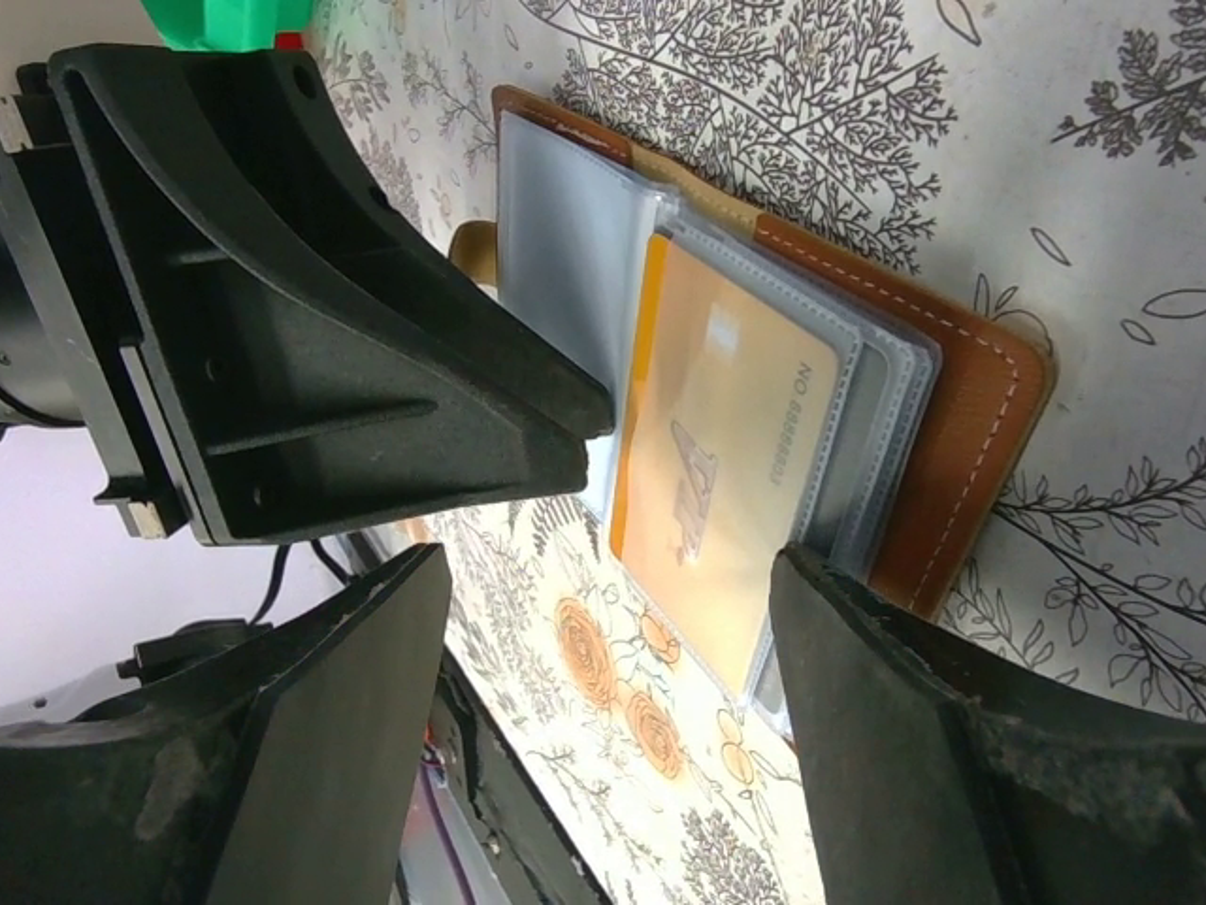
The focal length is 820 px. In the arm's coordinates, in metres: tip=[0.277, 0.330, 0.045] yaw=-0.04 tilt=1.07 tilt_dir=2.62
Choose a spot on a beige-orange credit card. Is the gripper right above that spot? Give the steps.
Beige-orange credit card: at (733, 372)
Spot straight below the gripper: (742, 514)
Error right in the image ≈ -0.005 m
Error up in the image ≈ 0.029 m
Image right, in the arm's axes = (cos(yaw), sin(yaw)) = (cos(-0.04), sin(-0.04)) = (0.999, -0.040)
Image up, in the arm's axes = (-sin(yaw), cos(yaw)) = (0.040, 0.999)
Move = error right · image right + error up · image up = -0.005 · (0.999, -0.040) + 0.029 · (0.040, 0.999) = (-0.004, 0.029) m
Goal = tip + move = (0.277, 0.330) + (-0.004, 0.029) = (0.273, 0.359) m
Distance to move = √((-0.004)² + 0.029²) = 0.029 m
Lined up (within 0.02 m)? 0.029 ≥ 0.02, so no
